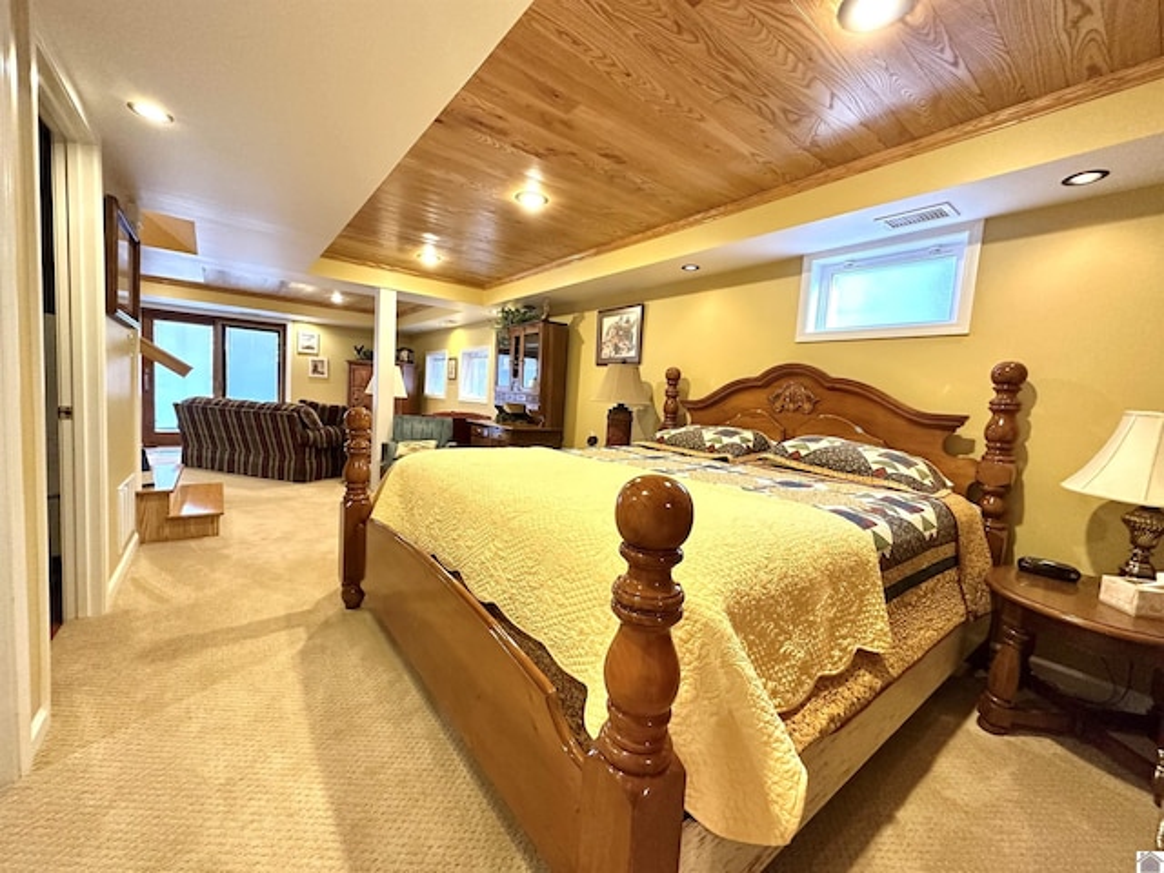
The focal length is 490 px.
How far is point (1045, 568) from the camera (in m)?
1.779
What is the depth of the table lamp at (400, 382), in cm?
490.2
